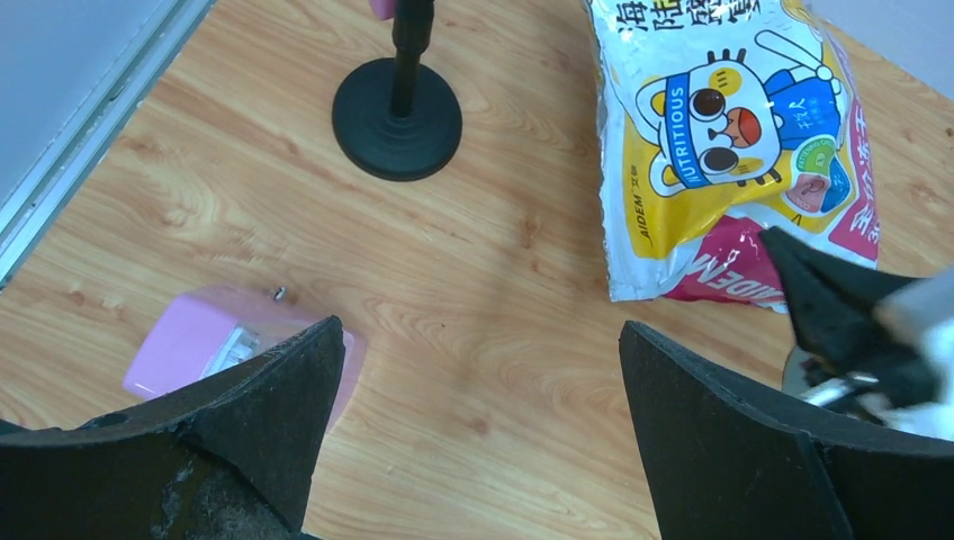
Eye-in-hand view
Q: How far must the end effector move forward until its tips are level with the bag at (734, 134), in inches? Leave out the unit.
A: 8.5
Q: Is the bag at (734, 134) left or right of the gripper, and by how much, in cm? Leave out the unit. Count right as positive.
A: 17.8
